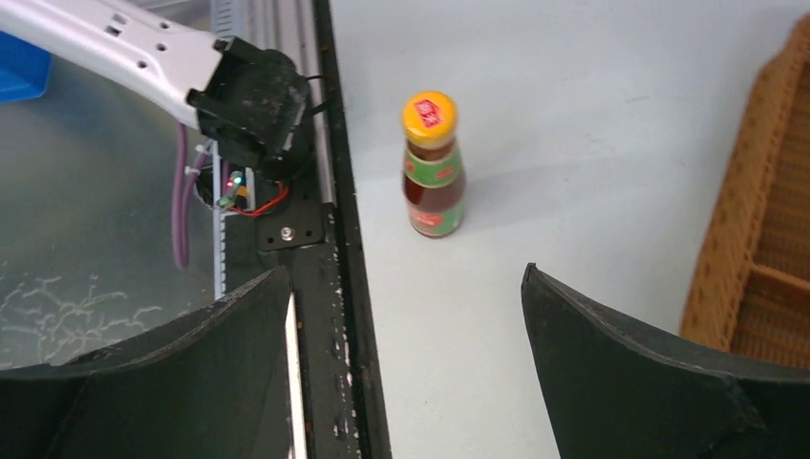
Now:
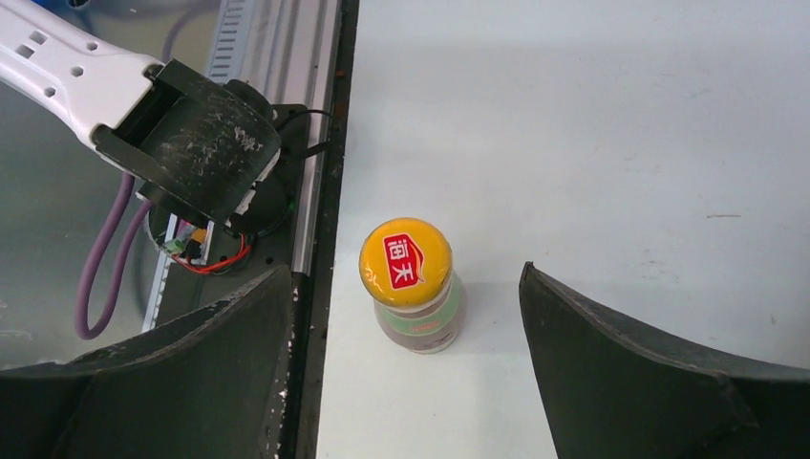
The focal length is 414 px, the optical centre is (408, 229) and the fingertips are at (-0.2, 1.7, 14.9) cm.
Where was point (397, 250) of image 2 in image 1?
[426, 109]
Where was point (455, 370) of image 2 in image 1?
[468, 249]
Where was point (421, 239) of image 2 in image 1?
[437, 100]
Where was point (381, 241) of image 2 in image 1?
[416, 107]
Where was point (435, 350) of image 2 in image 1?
[449, 232]
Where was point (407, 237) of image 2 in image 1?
[428, 101]
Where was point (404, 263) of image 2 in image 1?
[430, 114]
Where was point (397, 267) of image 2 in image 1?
[426, 117]
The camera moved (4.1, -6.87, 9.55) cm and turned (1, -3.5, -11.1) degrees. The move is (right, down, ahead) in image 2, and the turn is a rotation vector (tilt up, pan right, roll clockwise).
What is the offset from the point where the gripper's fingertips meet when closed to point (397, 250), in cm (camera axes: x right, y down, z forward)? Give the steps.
Match in image 1: (426, 109)
Lens distortion: small
Corrected for the turn = (426, 109) rotated by (-1, 3.5, 11.1) degrees = (473, 124)
Disparity in y = 124 - 250 = -126 px
Pixels from centre = 124 - 229 = -105 px
Depth = (focal length * move down - pixels from centre * move ahead) / disparity = (414 * (-6.87) - (-105) * 9.55) / (-126) = (-2844.18 - (-1002.75)) / (-126) = -1841.43 / (-126) = 14.6 cm
Right of the camera = (x - centre x) * depth / focal length = (397 - 408) * 14.6 / 414 = -0.4 cm
Down from the camera = (y - centre y) * depth / focal length = (250 - 229) * 14.6 / 414 = 0.7 cm
Offset = (right, down, depth) - fingertips = (-0.4, 0.7, 14.6) - (-0.2, 1.7, 14.9) = (-0.2, -1.0, -0.3) cm
Between the fingers? maybe
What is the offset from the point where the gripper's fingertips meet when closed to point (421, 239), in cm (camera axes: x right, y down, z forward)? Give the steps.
Match in image 1: (437, 100)
Lens distortion: small
Corrected for the turn = (437, 100) rotated by (-1, 3.5, 11.1) degrees = (486, 117)
Disparity in y = 117 - 239 = -122 px
Pixels from centre = 117 - 229 = -112 px
Depth = (focal length * move down - pixels from centre * move ahead) / disparity = (414 * (-6.87) - (-112) * 9.55) / (-122) = (-2844.18 - (-1069.6)) / (-122) = -1774.58 / (-122) = 14.5 cm
Right of the camera = (x - centre x) * depth / focal length = (421 - 408) * 14.5 / 414 = 0.5 cm
Down from the camera = (y - centre y) * depth / focal length = (239 - 229) * 14.5 / 414 = 0.4 cm
Offset = (right, down, depth) - fingertips = (0.5, 0.4, 14.5) - (-0.2, 1.7, 14.9) = (0.7, -1.3, -0.4) cm
Between the fingers? maybe
